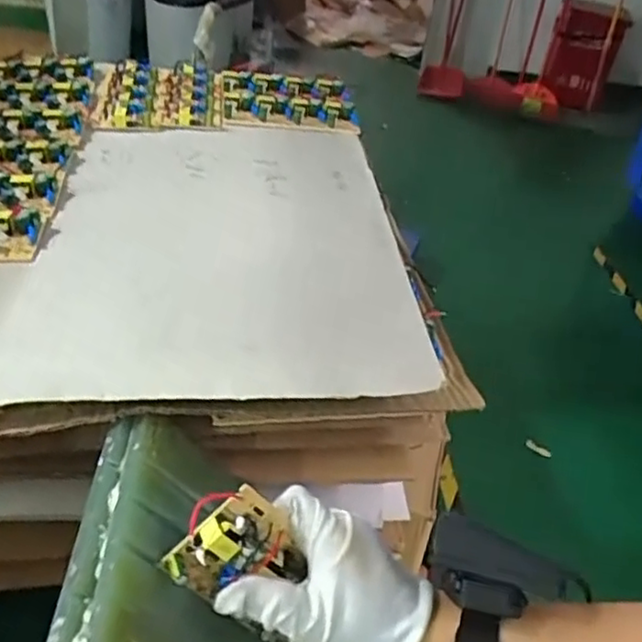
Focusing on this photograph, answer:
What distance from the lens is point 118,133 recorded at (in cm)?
61.0

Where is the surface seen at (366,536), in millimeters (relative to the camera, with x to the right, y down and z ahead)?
(25, 118, 364)

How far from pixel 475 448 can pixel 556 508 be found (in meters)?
0.315

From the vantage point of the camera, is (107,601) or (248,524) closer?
(107,601)

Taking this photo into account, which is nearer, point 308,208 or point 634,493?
point 308,208

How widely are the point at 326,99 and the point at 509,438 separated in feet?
5.573

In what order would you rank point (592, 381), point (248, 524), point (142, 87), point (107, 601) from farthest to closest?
point (592, 381) → point (142, 87) → point (248, 524) → point (107, 601)

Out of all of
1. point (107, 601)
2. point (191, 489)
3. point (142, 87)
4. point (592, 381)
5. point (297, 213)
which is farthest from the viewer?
point (592, 381)

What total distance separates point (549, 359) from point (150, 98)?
175.9 centimetres

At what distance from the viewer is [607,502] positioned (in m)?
2.128

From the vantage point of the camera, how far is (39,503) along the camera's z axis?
0.433 m

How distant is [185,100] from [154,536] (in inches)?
17.87

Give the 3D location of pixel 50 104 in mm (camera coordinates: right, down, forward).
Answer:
(-259, -208, 641)

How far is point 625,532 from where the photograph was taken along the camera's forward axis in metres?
2.117

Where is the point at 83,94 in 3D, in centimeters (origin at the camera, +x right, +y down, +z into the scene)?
(-23.2, -22.2, 65.2)

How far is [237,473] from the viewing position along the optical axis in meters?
0.426

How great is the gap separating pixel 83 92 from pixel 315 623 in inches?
21.38

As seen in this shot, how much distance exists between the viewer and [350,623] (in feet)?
1.117

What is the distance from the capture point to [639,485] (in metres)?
2.125

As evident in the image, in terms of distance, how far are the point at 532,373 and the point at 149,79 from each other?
1740 millimetres

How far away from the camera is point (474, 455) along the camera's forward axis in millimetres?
2180

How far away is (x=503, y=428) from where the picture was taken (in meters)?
2.159
